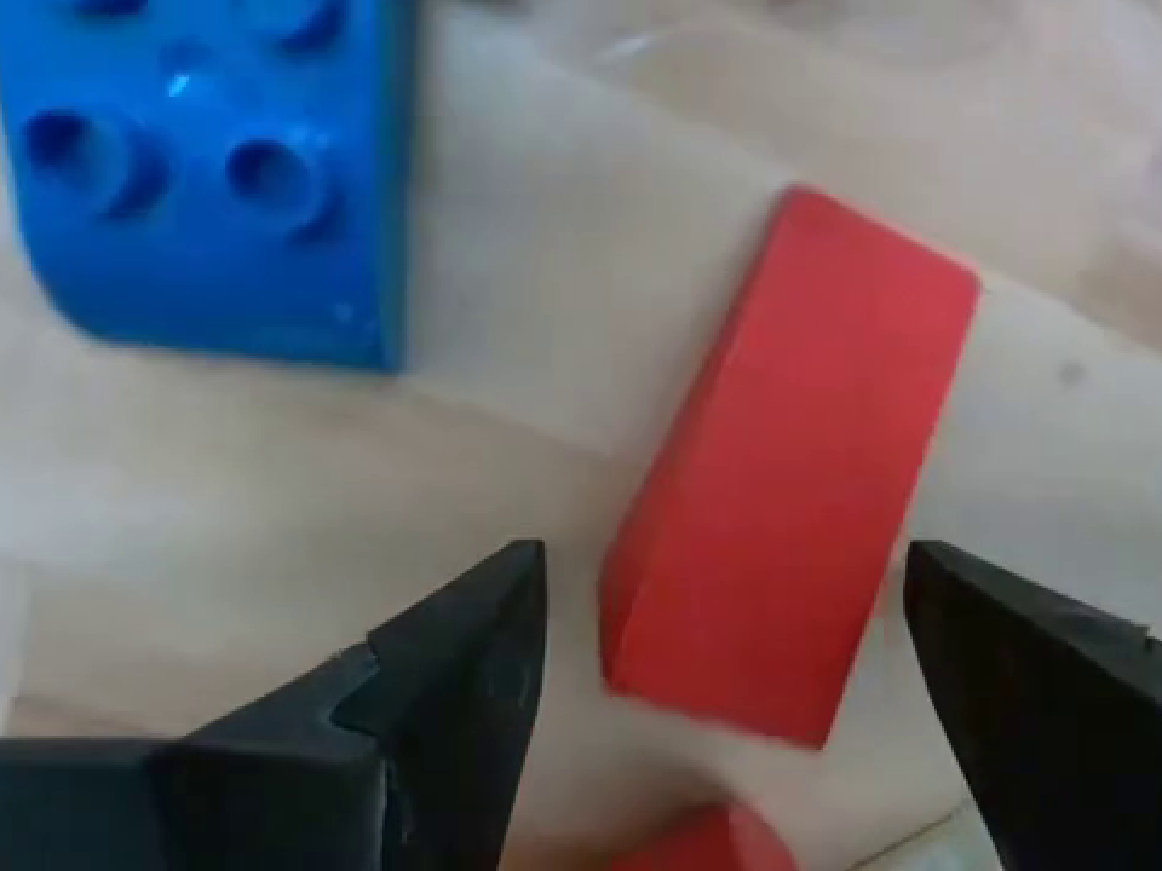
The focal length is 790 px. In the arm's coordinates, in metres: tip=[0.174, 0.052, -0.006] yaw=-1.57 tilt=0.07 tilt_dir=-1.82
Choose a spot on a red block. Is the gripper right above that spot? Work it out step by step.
Red block: at (795, 468)
Where the gripper would land: (742, 573)
Error right in the picture ≈ 0.005 m
Error up in the picture ≈ 0.020 m
Picture right, in the arm's axes = (cos(yaw), sin(yaw)) = (cos(-1.57), sin(-1.57)) = (0.001, -1.000)
Picture up, in the arm's axes = (-sin(yaw), cos(yaw)) = (1.000, 0.001)
Move = error right · picture right + error up · picture up = 0.005 · (0.001, -1.000) + 0.020 · (1.000, 0.001) = (0.020, -0.005) m
New position = tip + move = (0.174, 0.052) + (0.020, -0.005) = (0.194, 0.047) m
Distance to move = √(0.020² + (-0.005)²) = 0.021 m
Lined up (within 0.02 m)? 0.021 ≥ 0.02, so no
